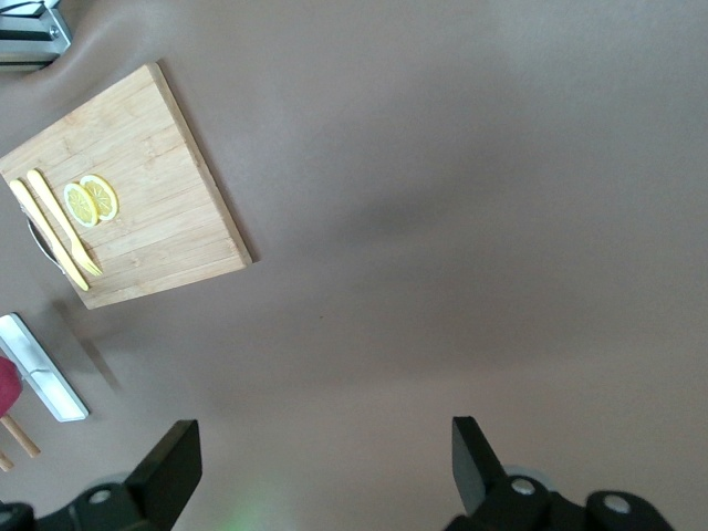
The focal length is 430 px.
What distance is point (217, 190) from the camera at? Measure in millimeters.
approximately 486 mm
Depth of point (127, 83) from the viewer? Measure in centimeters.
approximately 45.2 cm
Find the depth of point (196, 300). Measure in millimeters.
approximately 583 mm
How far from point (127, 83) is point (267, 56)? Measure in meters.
approximately 0.166 m
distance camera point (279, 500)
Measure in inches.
approximately 28.7 in
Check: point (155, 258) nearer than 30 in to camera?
yes
